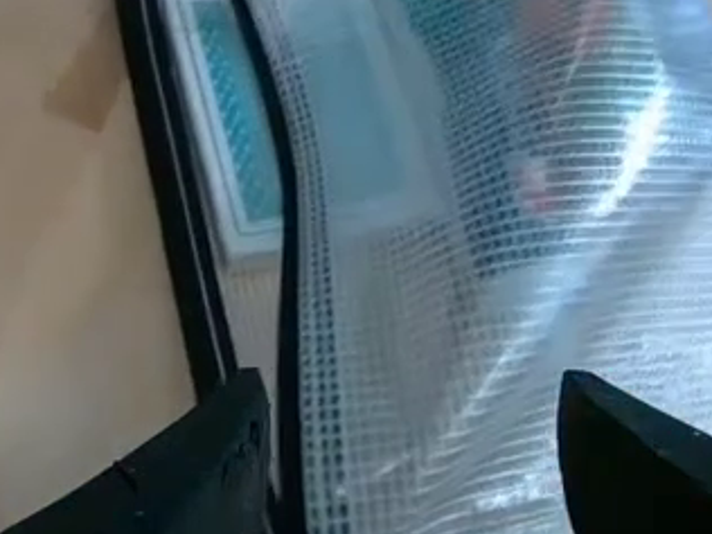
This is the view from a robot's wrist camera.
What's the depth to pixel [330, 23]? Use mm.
240
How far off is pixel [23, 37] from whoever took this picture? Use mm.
228
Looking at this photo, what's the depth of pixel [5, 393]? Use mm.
195
